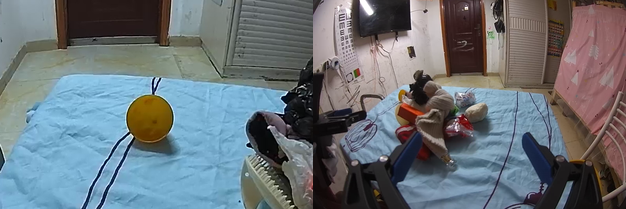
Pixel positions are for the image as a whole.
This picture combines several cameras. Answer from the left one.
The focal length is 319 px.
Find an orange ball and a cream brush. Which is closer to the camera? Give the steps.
Orange ball: at (149, 117), depth ≈ 27.5 cm
Cream brush: at (277, 202), depth ≈ 19.2 cm
Compare the depths: 19.2 < 27.5
Closer: cream brush
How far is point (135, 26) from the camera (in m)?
2.444
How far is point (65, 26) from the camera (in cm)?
229.1
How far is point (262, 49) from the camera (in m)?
2.034
